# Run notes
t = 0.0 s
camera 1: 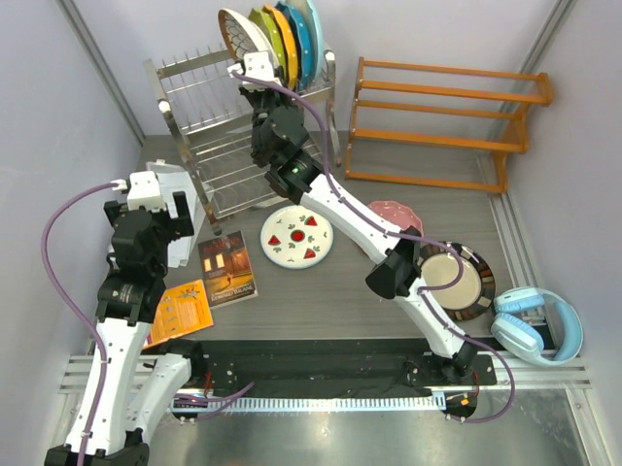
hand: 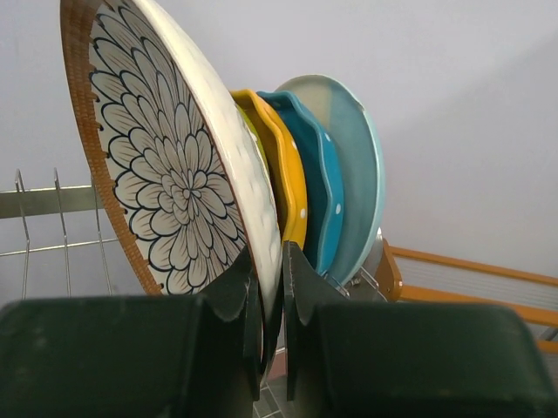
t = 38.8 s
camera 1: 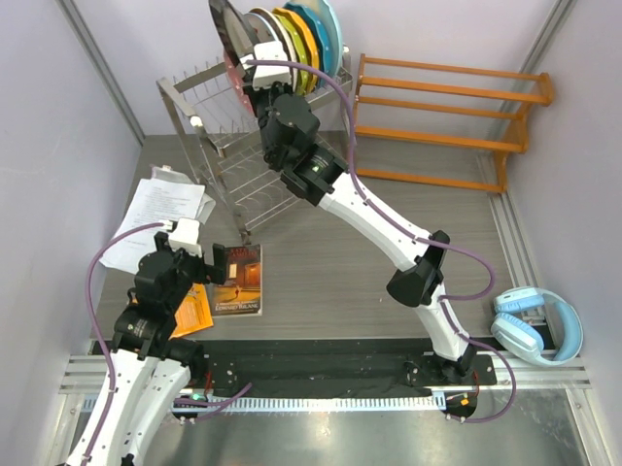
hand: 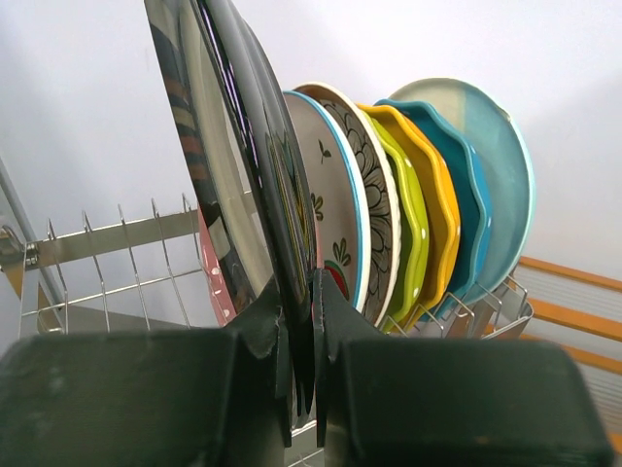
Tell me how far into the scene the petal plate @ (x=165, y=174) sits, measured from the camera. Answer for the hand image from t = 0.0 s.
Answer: 22.3 cm
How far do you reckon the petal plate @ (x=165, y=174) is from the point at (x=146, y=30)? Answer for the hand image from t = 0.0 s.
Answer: 9.2 cm
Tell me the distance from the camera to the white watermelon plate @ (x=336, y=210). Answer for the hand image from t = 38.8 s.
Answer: 25.0 cm
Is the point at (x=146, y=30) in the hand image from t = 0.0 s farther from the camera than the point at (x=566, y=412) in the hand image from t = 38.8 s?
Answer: yep
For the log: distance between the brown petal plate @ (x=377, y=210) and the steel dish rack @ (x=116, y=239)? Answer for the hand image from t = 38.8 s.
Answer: 25.1 cm
